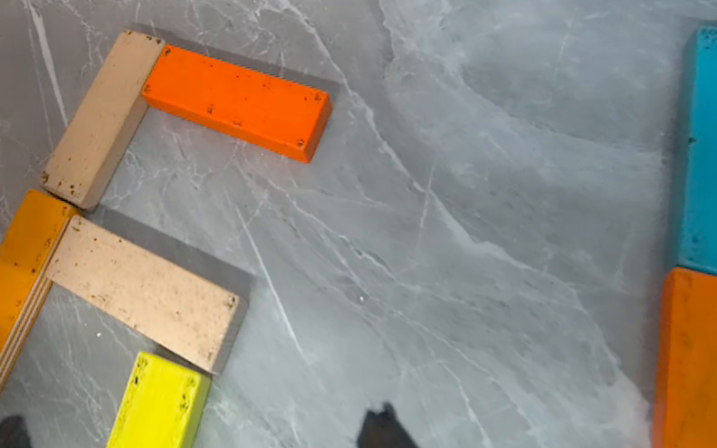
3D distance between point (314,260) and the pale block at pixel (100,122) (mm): 121
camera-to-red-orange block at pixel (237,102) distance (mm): 275
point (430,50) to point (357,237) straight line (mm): 89
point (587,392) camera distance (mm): 247
